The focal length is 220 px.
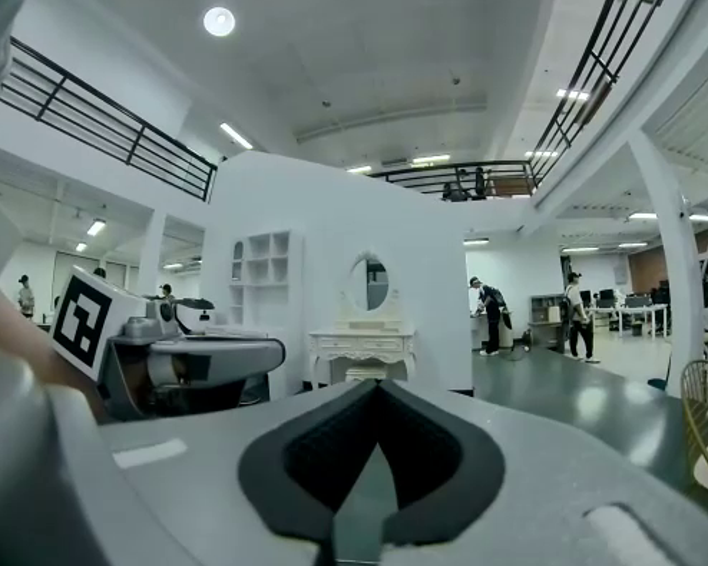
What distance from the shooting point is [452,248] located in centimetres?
201.9

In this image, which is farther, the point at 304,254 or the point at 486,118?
the point at 486,118

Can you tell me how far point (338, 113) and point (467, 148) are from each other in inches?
150.81

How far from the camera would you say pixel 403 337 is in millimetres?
1709

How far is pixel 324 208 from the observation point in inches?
99.58

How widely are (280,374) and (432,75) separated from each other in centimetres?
597.4

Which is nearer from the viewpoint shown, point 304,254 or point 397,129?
point 304,254

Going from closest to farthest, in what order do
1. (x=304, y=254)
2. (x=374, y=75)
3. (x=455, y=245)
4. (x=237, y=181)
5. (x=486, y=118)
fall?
(x=455, y=245) → (x=304, y=254) → (x=237, y=181) → (x=374, y=75) → (x=486, y=118)

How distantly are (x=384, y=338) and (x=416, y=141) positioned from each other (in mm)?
5920

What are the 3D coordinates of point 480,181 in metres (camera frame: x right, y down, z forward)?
(2.361, -1.924, 3.421)

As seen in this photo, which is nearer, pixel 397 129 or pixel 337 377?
pixel 337 377

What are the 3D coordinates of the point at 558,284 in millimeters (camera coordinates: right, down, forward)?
(4286, 72, 3437)

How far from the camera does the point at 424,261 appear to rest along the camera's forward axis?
209.8 centimetres

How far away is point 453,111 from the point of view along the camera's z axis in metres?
4.018

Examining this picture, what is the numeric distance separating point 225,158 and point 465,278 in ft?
14.839

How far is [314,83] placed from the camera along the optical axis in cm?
380.9

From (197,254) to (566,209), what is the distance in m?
8.918

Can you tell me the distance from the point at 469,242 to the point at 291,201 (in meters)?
3.343

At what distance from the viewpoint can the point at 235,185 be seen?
3.119 metres

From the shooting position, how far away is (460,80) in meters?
3.255

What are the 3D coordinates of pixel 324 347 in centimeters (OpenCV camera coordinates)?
(-27.2, 58.6, 194.0)

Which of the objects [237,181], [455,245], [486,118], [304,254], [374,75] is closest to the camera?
[455,245]

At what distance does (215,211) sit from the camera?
3217 millimetres
